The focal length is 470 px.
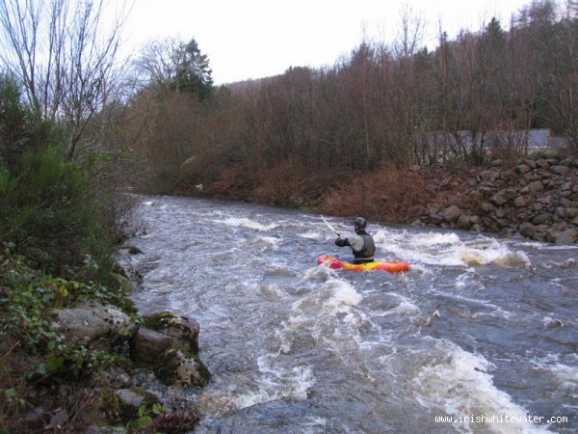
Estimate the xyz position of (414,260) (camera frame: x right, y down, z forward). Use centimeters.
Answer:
(291, 101, 1096)

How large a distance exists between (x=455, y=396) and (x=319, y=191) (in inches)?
751

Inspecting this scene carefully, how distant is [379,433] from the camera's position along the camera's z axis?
4.23 metres

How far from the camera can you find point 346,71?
26.3 m

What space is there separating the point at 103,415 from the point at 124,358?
131 centimetres

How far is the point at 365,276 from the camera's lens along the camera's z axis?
948 cm

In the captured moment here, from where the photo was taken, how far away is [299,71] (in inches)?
1149

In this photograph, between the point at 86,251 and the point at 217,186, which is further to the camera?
the point at 217,186

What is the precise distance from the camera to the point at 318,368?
217 inches

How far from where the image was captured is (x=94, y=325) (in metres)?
4.77

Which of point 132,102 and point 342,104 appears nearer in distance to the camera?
point 132,102

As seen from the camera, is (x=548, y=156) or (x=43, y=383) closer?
(x=43, y=383)

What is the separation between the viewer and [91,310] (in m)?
4.99

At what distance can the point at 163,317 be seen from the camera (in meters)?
5.98

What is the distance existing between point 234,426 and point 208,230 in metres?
12.1

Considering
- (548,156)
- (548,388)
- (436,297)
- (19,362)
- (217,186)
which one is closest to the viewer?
(19,362)

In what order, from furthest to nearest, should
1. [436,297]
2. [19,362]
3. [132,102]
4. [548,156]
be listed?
[548,156] → [132,102] → [436,297] → [19,362]

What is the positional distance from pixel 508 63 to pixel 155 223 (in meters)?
15.7

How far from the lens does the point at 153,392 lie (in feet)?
15.6

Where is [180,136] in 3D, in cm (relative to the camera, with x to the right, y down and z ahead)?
(-763, -566, 3331)

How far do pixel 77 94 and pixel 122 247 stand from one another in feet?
18.2

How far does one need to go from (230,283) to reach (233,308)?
1555mm

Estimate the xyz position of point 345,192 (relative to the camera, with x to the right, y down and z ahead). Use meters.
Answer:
(2.53, -1.10, 21.22)
